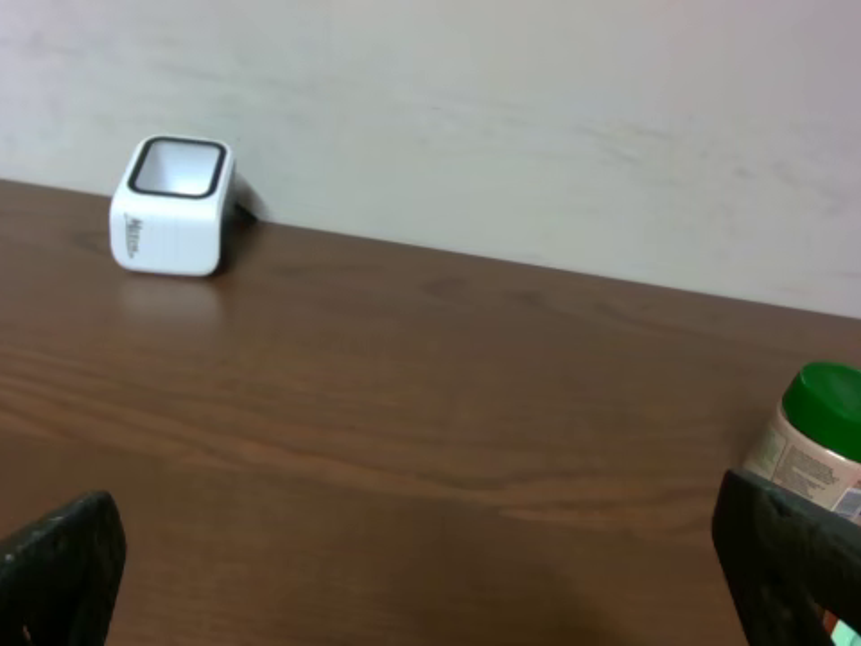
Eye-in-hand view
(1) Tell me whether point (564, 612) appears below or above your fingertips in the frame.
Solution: Point (564, 612) appears below the fingertips in the frame.
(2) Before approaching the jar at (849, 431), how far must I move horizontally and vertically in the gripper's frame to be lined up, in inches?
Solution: The gripper should go 9.0 inches to the right and 4.2 inches down.
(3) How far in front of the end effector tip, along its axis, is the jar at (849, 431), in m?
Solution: Something like 0.179 meters.
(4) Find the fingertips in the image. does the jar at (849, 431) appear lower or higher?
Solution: The jar at (849, 431) is higher in the image.
